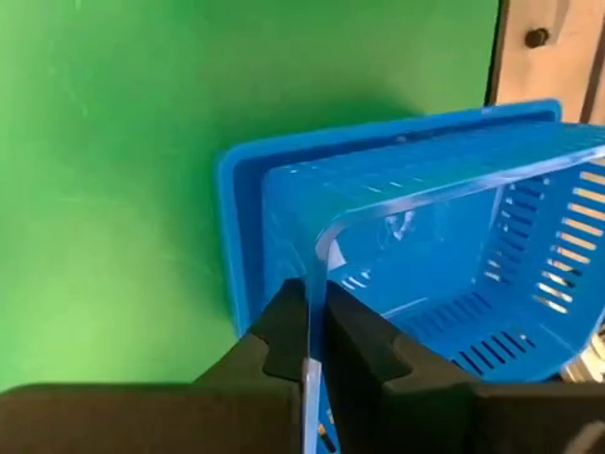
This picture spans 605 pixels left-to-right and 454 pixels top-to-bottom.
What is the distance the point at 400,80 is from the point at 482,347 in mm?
130

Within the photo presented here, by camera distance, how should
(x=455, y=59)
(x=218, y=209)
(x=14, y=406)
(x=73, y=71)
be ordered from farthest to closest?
(x=455, y=59)
(x=218, y=209)
(x=73, y=71)
(x=14, y=406)

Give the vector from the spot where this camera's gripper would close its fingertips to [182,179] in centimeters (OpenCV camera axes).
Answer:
(-4.6, -3.7, 3.6)

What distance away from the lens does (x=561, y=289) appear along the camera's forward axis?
203 millimetres

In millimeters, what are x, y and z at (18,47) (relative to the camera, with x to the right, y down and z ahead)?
(-82, -52, 111)

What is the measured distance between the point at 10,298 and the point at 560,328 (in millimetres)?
237

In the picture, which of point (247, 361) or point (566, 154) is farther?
point (566, 154)

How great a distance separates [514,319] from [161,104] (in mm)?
195

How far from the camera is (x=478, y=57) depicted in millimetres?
198

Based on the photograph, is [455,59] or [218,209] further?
[455,59]

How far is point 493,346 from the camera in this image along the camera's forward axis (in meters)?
0.200

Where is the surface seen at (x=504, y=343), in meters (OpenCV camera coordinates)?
(0.097, 0.056, 0.202)

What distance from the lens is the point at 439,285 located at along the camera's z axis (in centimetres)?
21.9

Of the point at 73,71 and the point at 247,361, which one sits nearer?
the point at 247,361

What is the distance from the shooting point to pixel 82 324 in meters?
0.144

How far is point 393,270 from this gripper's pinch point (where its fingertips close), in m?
0.099

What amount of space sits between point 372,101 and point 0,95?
0.134 meters

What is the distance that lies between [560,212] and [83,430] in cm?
21.4

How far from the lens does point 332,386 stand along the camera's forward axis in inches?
3.41

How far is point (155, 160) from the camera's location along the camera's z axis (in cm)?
13.9

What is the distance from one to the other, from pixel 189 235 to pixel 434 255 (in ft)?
0.402

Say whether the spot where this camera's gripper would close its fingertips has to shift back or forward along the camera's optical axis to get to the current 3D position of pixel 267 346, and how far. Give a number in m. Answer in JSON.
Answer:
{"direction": "back", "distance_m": 0.042}

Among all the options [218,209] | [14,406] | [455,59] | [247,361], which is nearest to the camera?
[14,406]

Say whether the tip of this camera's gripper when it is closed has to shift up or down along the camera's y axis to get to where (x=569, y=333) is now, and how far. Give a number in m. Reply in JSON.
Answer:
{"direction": "down", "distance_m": 0.031}

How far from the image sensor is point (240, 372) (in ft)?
0.196

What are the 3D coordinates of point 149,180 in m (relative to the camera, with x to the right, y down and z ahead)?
(-0.054, -0.016, 0.140)

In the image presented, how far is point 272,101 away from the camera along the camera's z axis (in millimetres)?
154
